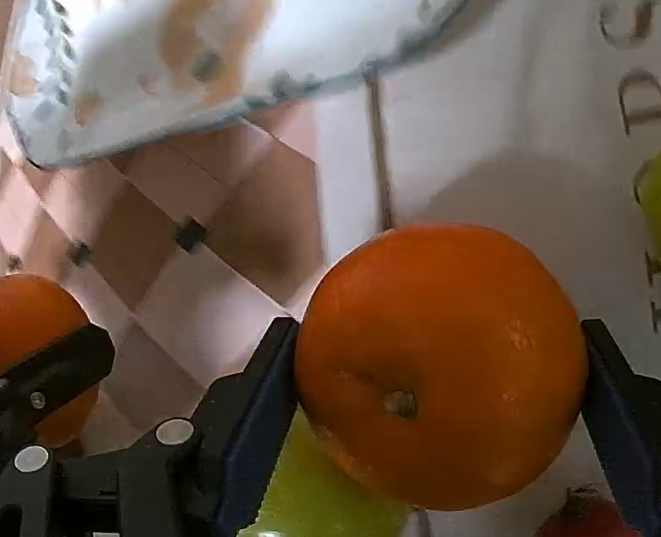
Prompt: What's the z-distance of point (484, 79) from the camera?
Options: 0.142 metres | 0.090 metres | 0.224 metres | 0.354 metres
Response: 0.142 metres

Prompt: What's the z-distance of point (611, 36) from the camera?
Options: 1.055 metres | 0.251 metres | 0.123 metres | 0.515 metres
Response: 0.123 metres

Prompt: What's the z-distance of point (344, 332) from the camera?
Options: 0.049 metres | 0.097 metres
Response: 0.097 metres

Prompt: What's the z-distance of point (274, 240) from the camera?
Options: 0.089 metres | 0.180 metres
Response: 0.180 metres

Prompt: What's the z-distance of point (596, 366) from the camera?
Options: 0.155 metres | 0.089 metres
Response: 0.089 metres

